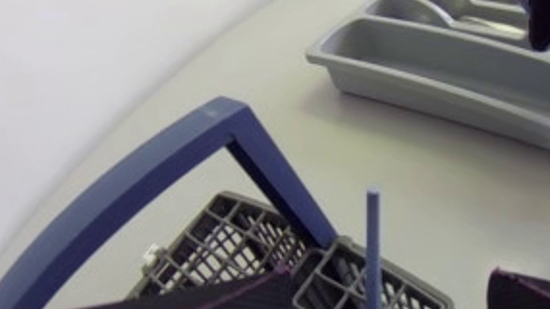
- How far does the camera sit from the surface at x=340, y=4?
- Around 68.3 cm
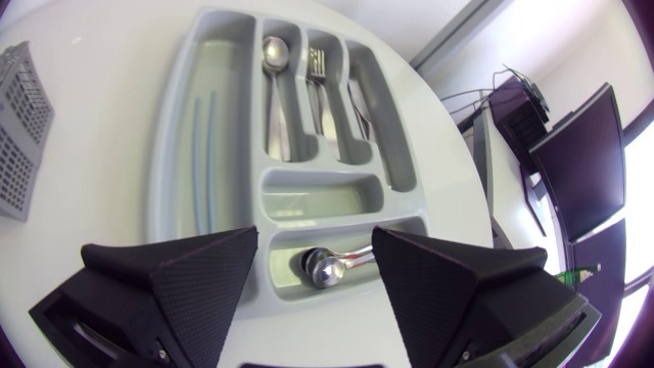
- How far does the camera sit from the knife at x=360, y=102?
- Around 34.6 cm
